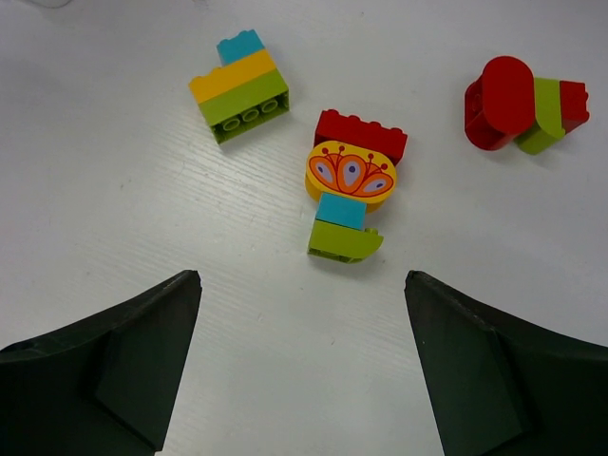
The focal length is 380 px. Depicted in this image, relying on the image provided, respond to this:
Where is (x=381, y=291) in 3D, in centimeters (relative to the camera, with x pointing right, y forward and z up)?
(5.8, 26.8, -4.6)

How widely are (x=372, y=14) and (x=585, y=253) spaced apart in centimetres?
25.4

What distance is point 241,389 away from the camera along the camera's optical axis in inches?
9.95

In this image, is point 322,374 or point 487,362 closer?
point 487,362

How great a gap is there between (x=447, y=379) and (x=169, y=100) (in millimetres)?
281

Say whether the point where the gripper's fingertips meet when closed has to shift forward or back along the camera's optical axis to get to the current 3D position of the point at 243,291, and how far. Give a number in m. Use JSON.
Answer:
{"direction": "forward", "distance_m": 0.118}

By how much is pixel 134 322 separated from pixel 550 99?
30.5 cm

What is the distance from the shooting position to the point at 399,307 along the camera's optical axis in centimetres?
26.6

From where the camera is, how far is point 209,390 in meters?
0.252

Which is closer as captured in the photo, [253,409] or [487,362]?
[487,362]

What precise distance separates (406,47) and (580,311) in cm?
24.3

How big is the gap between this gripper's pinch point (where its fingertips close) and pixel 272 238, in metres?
0.128

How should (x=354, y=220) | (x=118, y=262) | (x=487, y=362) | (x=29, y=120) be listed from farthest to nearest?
(x=29, y=120)
(x=118, y=262)
(x=354, y=220)
(x=487, y=362)

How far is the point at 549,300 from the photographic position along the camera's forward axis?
0.881ft

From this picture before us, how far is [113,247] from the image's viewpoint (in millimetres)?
272

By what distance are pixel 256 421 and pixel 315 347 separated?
0.063 metres

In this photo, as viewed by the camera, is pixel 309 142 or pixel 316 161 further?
pixel 309 142

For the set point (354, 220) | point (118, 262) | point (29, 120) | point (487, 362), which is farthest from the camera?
point (29, 120)

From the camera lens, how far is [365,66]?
1.004 feet

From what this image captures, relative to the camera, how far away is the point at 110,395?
83mm

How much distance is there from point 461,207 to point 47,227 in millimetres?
310

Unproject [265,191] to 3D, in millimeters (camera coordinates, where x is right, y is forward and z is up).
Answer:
(-27, 283, 26)

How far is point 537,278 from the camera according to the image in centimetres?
27.2

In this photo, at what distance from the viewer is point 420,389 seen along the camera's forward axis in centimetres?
25.4

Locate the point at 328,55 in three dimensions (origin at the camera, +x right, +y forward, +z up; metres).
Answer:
(0.023, 0.307, 0.141)

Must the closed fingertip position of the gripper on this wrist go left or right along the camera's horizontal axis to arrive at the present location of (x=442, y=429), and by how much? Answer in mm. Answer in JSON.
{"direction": "right", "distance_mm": 42}

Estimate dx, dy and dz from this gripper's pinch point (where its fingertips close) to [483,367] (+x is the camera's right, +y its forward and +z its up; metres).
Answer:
(0.041, -0.065, -0.011)
